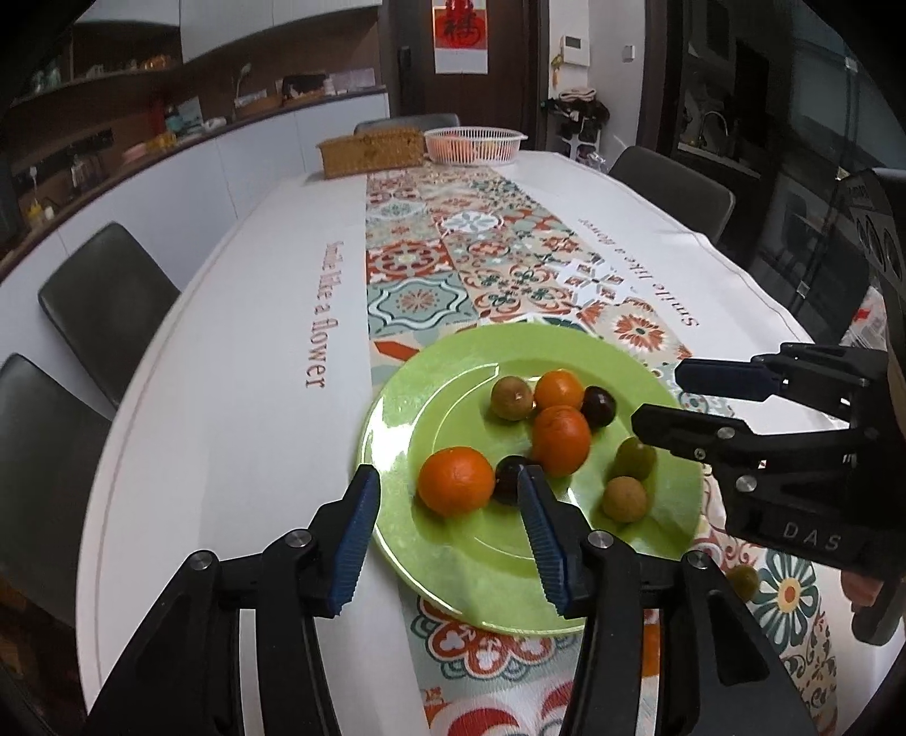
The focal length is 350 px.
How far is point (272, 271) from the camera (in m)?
0.394
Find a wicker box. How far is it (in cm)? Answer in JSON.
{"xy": [394, 146], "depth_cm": 67.8}
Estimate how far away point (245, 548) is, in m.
0.171
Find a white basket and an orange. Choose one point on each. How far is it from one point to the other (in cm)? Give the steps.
White basket: pixel (470, 144), depth ≈ 68.2 cm
Orange: pixel (457, 476), depth ≈ 16.3 cm
Offset in the image plane ≈ 61.4 cm
Depth offset = 68.2 - 16.3 = 51.9 cm
Straight-line distance = √(offset in the image plane² + depth offset²) = √(61.4² + 51.9²) = 80.4 cm
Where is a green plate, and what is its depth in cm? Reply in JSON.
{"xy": [473, 565], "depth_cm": 15.7}
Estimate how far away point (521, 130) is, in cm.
178.5
